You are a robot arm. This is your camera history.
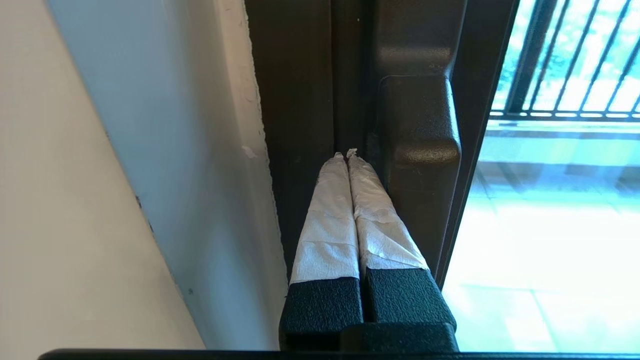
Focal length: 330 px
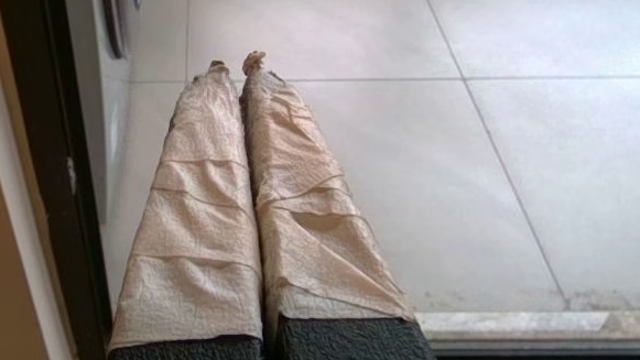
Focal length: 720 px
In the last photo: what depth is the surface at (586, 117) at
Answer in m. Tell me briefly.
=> The surface at (586, 117) sits about 1.810 metres away.
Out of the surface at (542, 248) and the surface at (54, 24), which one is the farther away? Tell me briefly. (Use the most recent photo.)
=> The surface at (542, 248), by depth.
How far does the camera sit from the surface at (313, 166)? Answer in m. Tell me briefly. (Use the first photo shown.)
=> It's 0.210 metres away.
